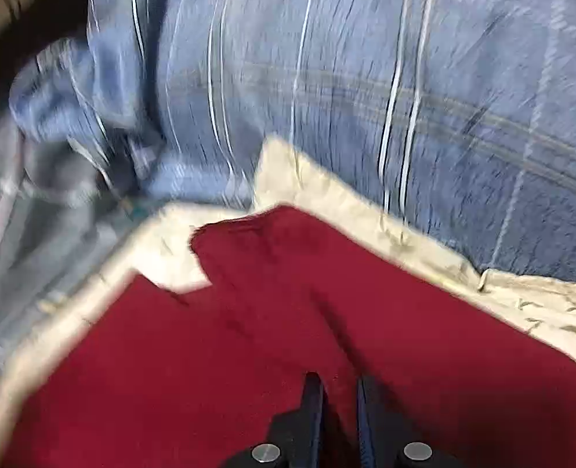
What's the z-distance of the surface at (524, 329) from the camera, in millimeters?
145 mm

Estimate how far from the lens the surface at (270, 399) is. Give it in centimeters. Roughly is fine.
12 cm

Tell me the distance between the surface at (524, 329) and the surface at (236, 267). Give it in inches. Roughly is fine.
6 in

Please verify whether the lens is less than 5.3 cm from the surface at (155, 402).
nope

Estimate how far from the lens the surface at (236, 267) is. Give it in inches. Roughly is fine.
7 in

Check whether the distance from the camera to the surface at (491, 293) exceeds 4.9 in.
yep

